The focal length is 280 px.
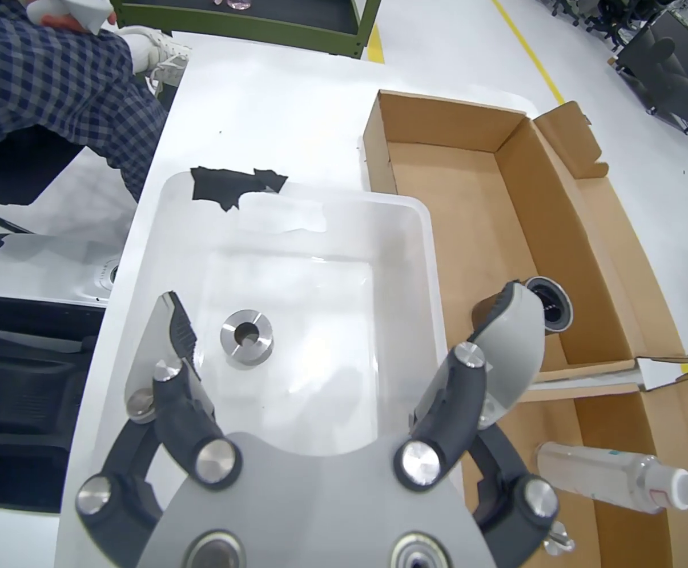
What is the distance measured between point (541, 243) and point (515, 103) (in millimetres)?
317

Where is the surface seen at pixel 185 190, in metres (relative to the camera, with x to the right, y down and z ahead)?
(-0.119, -0.069, 0.192)

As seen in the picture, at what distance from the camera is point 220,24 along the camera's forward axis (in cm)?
64.4

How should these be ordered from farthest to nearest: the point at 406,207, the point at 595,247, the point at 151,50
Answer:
the point at 151,50 → the point at 595,247 → the point at 406,207

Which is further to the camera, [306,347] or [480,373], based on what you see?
[306,347]

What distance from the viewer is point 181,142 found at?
30.8 cm

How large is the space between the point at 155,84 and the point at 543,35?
3.402 metres

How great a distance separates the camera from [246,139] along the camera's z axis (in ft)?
1.081

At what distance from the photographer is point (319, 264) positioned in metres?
0.289

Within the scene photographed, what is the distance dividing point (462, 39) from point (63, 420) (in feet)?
9.179

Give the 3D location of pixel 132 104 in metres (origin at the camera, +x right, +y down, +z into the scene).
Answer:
(-0.360, -0.303, 0.413)

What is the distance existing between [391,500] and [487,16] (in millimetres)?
3334

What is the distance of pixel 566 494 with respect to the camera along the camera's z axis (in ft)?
0.847

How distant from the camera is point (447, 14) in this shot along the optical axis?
6.432 feet

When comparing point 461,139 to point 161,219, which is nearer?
point 161,219

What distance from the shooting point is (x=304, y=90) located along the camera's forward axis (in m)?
0.381

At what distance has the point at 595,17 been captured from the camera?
8.781 feet

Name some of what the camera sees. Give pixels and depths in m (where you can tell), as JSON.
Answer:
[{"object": "dark cylinder", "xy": [551, 309], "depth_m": 0.253}, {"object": "clear plastic bin", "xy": [405, 258]}, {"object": "small clear bottle", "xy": [602, 481]}, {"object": "metal ring", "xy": [247, 335]}]
